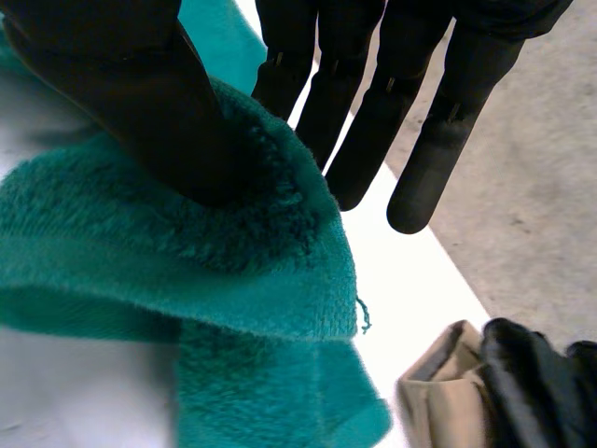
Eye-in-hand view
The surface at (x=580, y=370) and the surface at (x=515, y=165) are 333 mm apart.
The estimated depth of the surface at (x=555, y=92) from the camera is 472 mm.
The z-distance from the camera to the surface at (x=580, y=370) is 248 mm.
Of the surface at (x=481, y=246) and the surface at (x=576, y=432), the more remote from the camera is the surface at (x=481, y=246).
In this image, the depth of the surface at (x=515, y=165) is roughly 506 mm.
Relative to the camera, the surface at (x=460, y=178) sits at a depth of 543 mm.
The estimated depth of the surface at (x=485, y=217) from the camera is 536 mm.
